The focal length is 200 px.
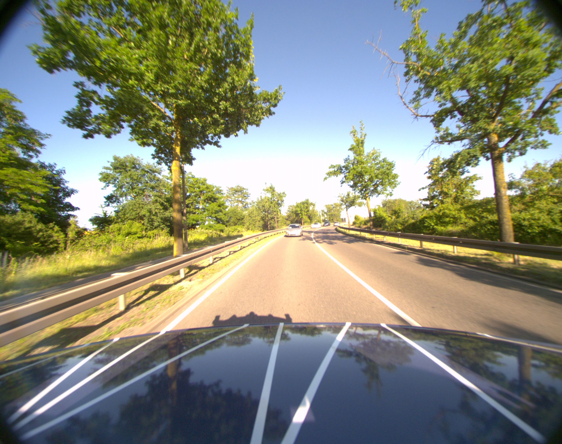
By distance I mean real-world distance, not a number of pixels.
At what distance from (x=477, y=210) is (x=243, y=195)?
47041mm

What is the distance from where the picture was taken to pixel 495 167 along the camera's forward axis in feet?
20.8

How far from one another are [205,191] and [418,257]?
101 feet

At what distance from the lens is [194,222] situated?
29762mm

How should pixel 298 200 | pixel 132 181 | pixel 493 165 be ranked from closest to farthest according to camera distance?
1. pixel 493 165
2. pixel 132 181
3. pixel 298 200

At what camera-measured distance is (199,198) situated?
35278 mm

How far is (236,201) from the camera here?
54.3 meters

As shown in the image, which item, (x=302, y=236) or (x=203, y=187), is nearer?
(x=302, y=236)

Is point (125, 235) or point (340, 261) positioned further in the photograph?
point (125, 235)

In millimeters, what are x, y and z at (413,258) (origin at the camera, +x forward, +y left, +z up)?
(8409, -5589, -1444)

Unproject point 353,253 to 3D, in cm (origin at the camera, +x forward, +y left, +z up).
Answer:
(1005, -365, -150)

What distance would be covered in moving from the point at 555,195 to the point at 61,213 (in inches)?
1338

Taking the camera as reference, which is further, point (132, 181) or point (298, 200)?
point (298, 200)

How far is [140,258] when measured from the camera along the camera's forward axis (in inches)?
422

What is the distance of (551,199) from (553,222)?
15.7 feet

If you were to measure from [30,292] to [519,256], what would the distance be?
13595 mm

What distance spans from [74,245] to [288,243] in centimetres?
1537

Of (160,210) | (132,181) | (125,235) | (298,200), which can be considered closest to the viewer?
(125,235)

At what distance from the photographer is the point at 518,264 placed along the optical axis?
5470 mm

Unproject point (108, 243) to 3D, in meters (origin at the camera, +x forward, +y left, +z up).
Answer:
(14.94, 13.11, -1.46)

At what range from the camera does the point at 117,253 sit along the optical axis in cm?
1162

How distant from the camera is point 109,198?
22.2 m

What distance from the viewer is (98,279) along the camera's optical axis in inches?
261
